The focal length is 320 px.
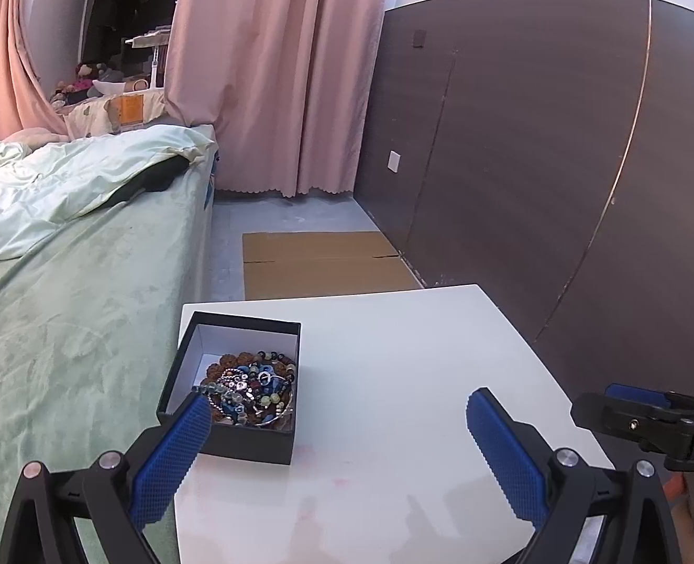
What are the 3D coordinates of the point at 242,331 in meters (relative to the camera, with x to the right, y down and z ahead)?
(-0.101, 0.047, 0.297)

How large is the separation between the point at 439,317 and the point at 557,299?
1.594 feet

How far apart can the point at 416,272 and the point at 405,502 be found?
1.19 metres

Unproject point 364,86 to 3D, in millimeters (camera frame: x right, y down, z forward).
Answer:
(98, -1056, 1507)

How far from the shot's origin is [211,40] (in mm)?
1074

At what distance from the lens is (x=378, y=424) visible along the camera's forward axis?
0.29 metres

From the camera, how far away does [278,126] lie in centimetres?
150.5

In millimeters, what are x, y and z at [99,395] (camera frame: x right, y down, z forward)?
(-253, 112, 242)

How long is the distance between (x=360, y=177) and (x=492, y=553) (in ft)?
6.17

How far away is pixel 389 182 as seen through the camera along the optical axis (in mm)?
1521

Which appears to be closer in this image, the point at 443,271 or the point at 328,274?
the point at 443,271

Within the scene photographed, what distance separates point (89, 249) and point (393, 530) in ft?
1.99

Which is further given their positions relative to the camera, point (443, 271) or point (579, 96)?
point (443, 271)

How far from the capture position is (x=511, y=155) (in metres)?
0.80

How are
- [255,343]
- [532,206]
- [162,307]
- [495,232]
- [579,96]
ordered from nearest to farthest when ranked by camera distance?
[255,343]
[162,307]
[579,96]
[532,206]
[495,232]

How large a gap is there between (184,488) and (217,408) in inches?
3.11

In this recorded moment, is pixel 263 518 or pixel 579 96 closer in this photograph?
pixel 263 518

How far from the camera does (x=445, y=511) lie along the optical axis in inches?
8.49

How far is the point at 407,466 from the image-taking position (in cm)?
25.2

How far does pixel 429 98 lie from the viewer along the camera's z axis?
3.719ft

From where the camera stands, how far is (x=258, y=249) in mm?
1355

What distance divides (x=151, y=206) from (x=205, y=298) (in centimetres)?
28.2

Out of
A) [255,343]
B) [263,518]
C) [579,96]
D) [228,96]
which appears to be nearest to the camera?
[263,518]
